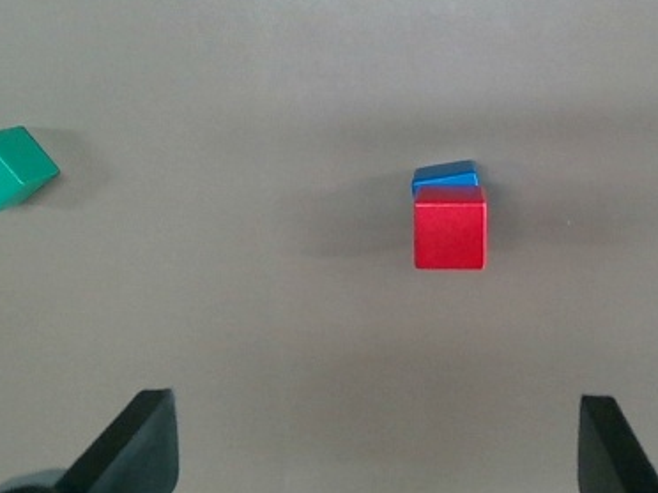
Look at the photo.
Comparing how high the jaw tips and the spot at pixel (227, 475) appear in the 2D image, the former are higher.
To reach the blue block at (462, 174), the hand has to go right.
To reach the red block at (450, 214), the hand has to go right.
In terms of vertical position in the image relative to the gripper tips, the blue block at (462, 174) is further up.
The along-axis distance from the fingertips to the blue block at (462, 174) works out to 36 cm.
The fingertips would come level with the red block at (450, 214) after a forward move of 30 cm.
